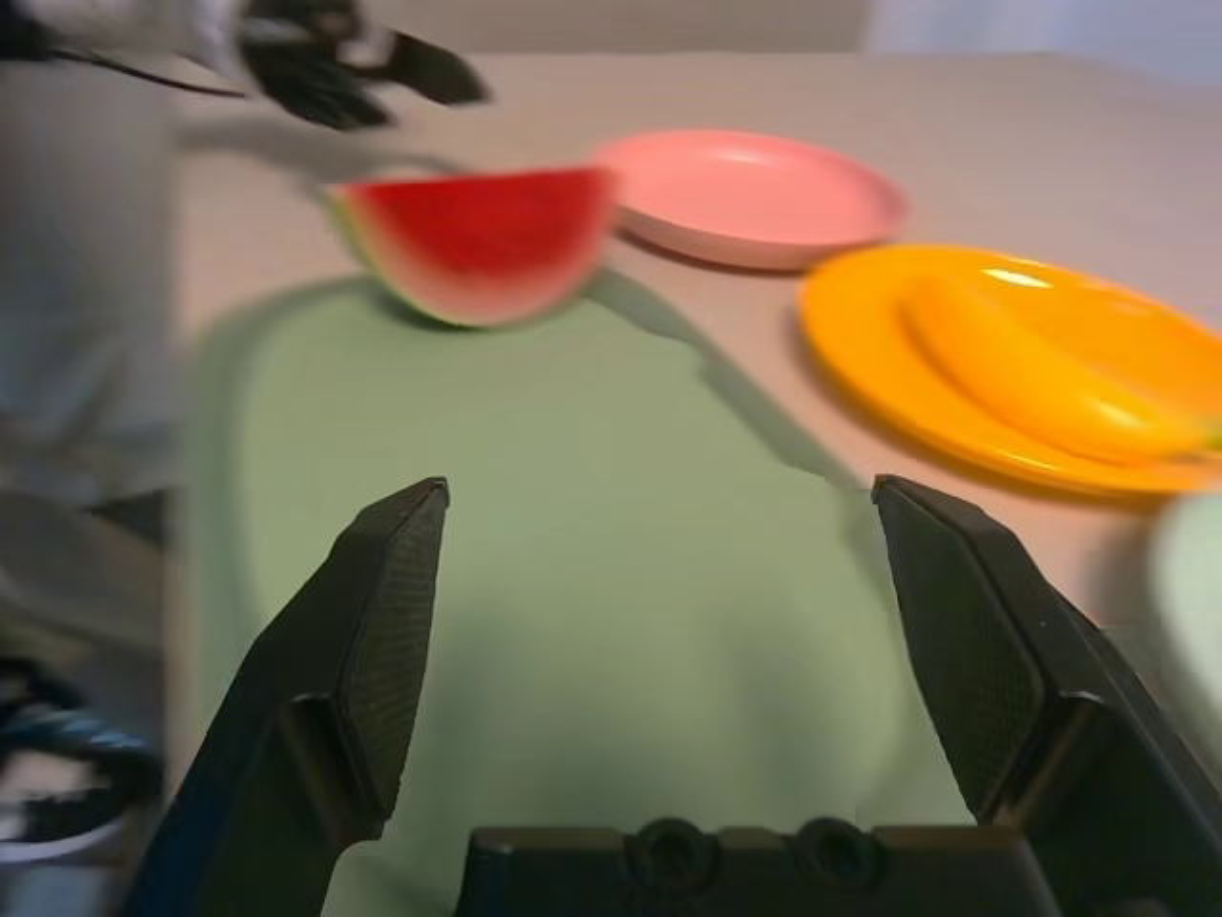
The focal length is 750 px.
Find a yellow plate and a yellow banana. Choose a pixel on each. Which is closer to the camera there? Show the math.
Yellow plate: at (1117, 329), depth ≈ 34.1 cm
Yellow banana: at (1012, 371), depth ≈ 28.7 cm
Compare the depths: 28.7 < 34.1
Answer: yellow banana
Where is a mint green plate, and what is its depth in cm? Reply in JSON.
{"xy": [669, 639], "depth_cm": 21.3}
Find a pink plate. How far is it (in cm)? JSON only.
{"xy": [736, 199], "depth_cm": 46.0}
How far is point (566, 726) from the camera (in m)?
0.190
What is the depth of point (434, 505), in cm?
12.0
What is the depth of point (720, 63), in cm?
73.1
